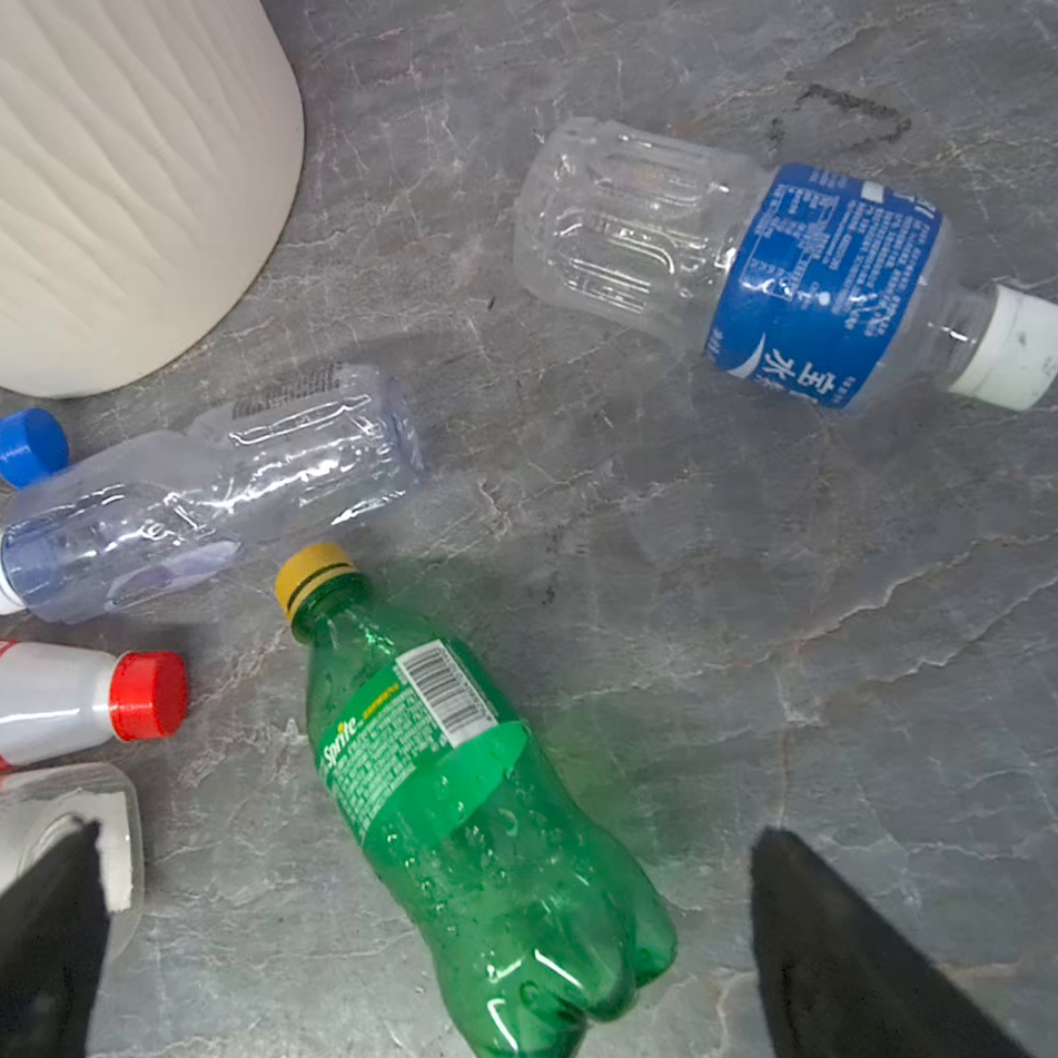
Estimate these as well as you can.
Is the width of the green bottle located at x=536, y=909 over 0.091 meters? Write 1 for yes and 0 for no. 0
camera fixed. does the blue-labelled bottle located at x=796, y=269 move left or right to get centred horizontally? left
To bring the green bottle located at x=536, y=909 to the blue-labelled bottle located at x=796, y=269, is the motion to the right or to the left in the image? right
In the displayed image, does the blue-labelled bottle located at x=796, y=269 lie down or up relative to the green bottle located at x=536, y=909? up
